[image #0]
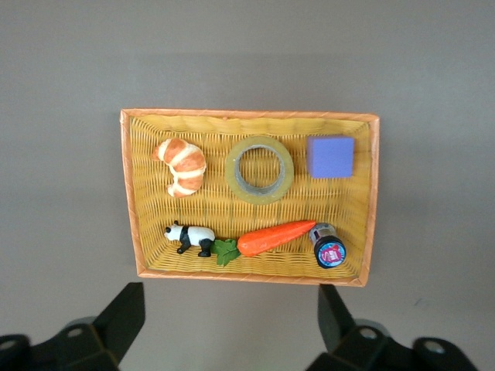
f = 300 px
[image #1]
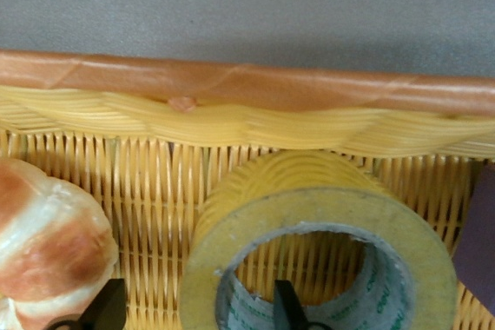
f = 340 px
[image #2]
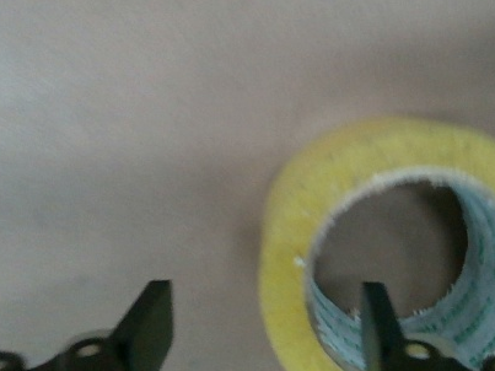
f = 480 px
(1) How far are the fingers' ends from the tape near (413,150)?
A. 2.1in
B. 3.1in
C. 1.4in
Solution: B
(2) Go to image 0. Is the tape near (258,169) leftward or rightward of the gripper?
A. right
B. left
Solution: A
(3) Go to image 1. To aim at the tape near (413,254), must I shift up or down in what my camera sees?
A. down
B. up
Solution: B
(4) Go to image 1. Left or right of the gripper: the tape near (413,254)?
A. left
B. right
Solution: B
